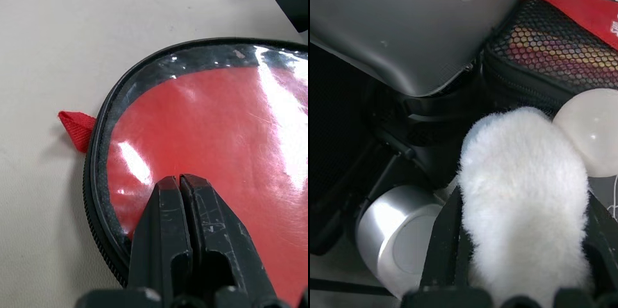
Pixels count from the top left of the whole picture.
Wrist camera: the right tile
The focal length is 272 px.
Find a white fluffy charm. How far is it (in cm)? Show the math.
Position in the image: (526, 196)
Edges: (462, 216), (588, 201)
Size in pixels = √((588 − 462)² + (216 − 201)²) = 127 px
Real size ≈ 3.3 cm
Distance = focal length × real size / size in pixels = 272 × 3.3 / 127 = 7.1 cm
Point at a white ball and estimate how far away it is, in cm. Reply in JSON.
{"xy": [603, 131], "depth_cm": 8.3}
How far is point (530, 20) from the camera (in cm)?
17.2
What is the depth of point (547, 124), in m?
0.078
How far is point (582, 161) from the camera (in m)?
0.078
